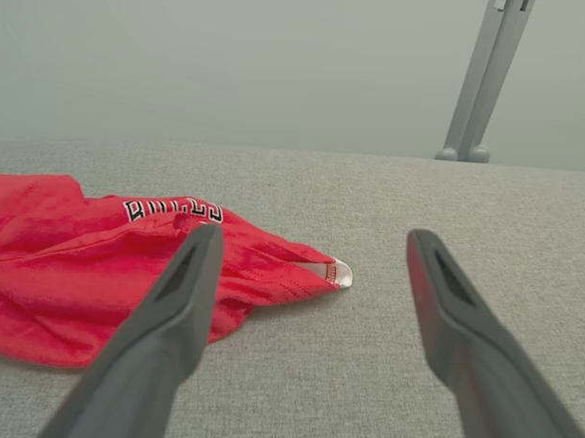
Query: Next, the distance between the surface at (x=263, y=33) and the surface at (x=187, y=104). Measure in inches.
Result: 5.6
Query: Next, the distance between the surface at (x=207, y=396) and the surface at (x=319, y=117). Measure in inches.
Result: 21.3
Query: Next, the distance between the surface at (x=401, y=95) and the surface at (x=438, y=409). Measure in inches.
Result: 22.1
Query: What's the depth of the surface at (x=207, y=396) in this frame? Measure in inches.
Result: 8.7
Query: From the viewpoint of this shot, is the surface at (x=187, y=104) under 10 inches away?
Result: nope
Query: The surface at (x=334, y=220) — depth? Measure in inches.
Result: 13.6
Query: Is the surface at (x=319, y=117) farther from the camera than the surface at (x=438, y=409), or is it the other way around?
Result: surface at (x=319, y=117)
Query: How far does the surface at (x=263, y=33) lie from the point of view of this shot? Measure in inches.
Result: 24.2
